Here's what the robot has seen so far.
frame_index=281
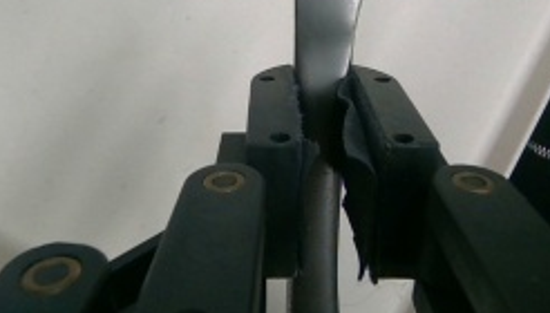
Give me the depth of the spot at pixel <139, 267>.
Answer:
Maybe 7.1 cm.
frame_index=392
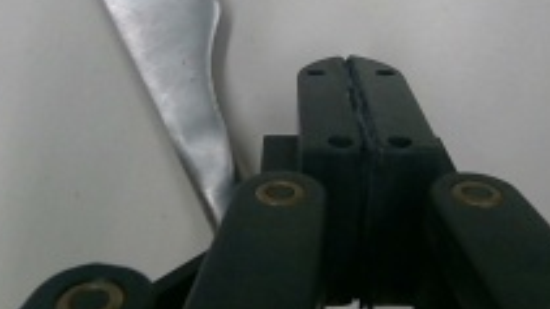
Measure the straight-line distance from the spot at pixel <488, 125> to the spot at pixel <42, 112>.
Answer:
Roughly 9.7 cm.
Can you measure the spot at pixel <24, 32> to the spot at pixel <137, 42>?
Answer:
Roughly 2.4 cm in a straight line.
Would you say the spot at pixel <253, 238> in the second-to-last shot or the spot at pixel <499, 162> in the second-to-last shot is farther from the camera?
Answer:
The spot at pixel <499, 162> in the second-to-last shot, by depth.
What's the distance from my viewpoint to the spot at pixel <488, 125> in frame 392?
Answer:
Looks like 12.3 cm.
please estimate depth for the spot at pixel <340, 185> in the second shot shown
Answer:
7.9 cm.
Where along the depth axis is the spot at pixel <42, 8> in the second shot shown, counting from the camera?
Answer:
It's roughly 12.3 cm from the lens.
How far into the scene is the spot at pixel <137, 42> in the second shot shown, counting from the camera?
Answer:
Maybe 12.3 cm.
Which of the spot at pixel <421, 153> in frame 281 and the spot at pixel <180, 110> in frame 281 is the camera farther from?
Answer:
The spot at pixel <180, 110> in frame 281 is further away.
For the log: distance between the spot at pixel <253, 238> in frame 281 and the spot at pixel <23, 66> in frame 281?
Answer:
approx 11.8 cm
